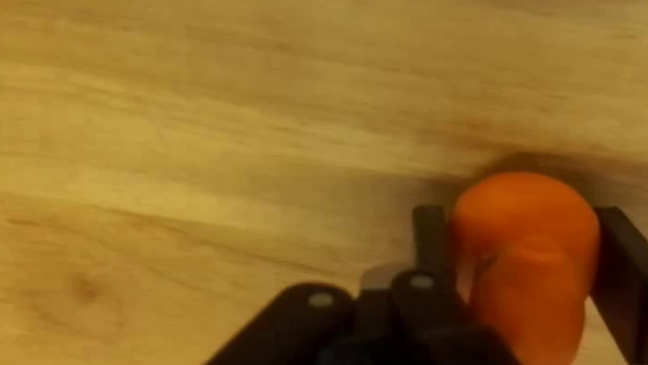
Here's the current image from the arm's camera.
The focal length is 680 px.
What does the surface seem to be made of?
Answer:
It seems to be made of wood, or something with a wood-grain finish.
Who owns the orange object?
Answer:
I can't tell who owns it from the photo.
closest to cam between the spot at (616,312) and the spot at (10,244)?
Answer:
spot at (616,312)
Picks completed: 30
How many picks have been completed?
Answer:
30 picks.
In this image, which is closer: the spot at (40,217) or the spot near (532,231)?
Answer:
spot near (532,231)
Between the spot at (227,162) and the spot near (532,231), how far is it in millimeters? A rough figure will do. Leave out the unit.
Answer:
86
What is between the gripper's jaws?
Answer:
A rounded orange object is between the jaws.
